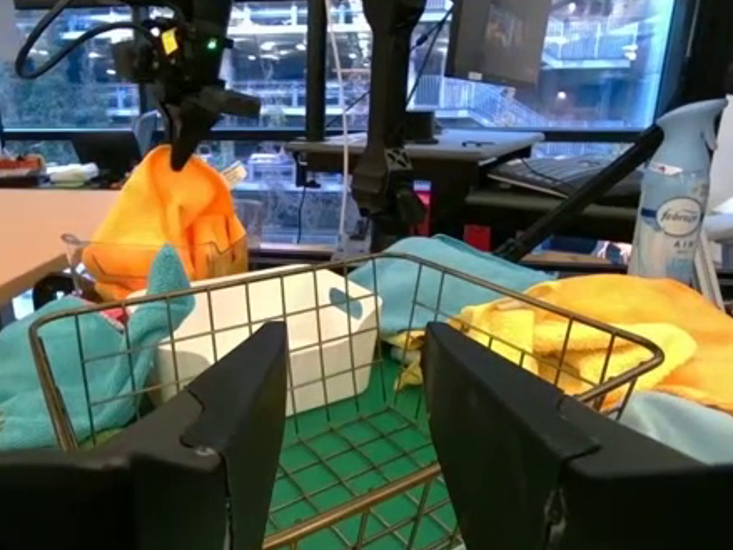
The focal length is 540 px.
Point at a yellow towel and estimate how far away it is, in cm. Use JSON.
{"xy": [174, 209], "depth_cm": 58.8}
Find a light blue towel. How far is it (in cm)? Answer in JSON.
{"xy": [2, 376], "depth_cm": 41.8}
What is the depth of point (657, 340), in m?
0.404
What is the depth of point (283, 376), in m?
0.093
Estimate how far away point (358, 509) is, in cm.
16.7
